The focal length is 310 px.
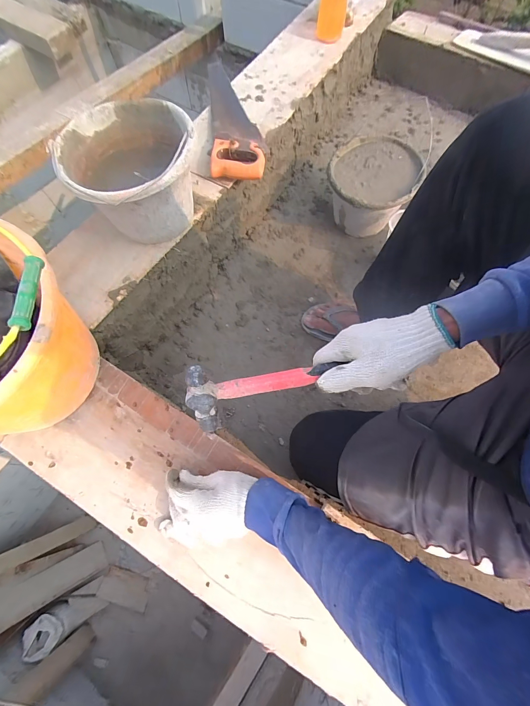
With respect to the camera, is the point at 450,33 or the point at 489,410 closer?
the point at 489,410

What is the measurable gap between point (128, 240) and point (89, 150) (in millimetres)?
161

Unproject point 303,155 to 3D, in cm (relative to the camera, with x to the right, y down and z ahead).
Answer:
(11.8, -61.1, 95.5)

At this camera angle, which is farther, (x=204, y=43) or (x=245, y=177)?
(x=204, y=43)

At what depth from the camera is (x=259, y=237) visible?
911 mm

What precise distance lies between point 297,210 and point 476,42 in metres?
0.798

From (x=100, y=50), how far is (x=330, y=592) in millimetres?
2307

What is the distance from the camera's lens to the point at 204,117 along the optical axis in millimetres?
755

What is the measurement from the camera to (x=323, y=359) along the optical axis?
0.387m

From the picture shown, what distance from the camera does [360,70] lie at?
1.045 m

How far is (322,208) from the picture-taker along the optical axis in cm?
95.6

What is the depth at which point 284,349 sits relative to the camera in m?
0.788

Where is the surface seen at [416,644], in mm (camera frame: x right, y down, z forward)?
(111, 214, 226)

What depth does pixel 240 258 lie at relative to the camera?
0.895 m

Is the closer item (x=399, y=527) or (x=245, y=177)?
(x=399, y=527)

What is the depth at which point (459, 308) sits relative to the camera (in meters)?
0.315

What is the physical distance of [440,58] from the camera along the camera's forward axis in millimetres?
1015

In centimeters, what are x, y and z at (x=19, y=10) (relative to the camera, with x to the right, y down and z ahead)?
(-100.6, -140.8, 126.7)

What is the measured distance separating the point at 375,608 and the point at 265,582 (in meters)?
0.244

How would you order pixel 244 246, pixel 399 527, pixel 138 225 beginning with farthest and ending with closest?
pixel 244 246 > pixel 138 225 > pixel 399 527

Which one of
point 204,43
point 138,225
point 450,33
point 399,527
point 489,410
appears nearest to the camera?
point 489,410

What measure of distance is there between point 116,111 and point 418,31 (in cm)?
111.3

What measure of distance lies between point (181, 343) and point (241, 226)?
14.13 inches
